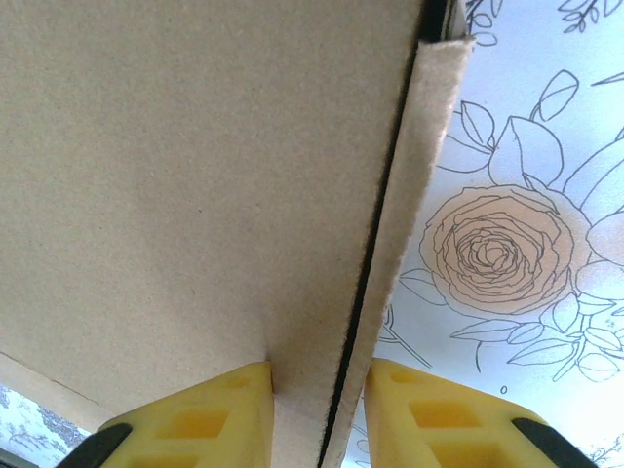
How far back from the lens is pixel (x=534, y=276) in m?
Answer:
0.098 metres or so.
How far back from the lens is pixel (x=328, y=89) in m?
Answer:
0.068 metres or so.
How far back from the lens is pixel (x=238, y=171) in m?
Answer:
0.081 metres or so.
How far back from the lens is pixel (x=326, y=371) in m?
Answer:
0.096 metres or so.
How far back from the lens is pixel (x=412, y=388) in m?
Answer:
0.075 metres or so.
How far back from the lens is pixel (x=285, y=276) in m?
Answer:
0.089 metres or so.
